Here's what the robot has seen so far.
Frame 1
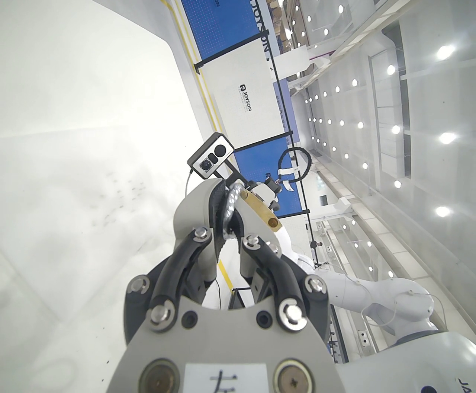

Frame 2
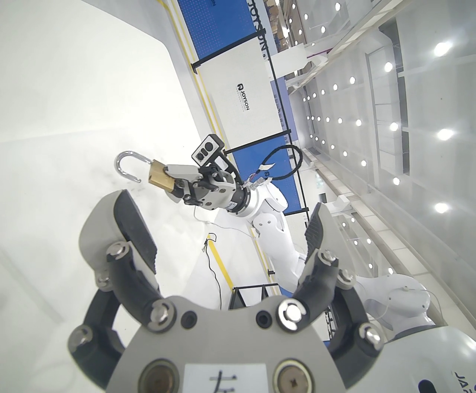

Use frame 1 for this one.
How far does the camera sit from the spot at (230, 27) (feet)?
It's 7.6 ft away.
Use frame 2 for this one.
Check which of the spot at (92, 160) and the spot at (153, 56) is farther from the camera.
Looks like the spot at (153, 56).
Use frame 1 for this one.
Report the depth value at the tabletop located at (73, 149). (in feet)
0.7 ft, roughly.
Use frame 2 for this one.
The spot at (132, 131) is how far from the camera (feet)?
It's roughly 1.1 ft from the lens.
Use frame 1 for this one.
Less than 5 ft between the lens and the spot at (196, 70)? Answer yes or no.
no
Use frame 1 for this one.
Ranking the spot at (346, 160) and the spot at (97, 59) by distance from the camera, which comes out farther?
The spot at (346, 160), it's more distant.
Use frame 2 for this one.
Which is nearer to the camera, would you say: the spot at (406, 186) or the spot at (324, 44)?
The spot at (406, 186) sits closer.
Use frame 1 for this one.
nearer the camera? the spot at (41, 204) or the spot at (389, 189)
The spot at (41, 204).
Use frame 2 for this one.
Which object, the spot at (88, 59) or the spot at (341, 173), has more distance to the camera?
The spot at (341, 173).
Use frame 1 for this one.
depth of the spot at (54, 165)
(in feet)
Roughly 0.7 ft.
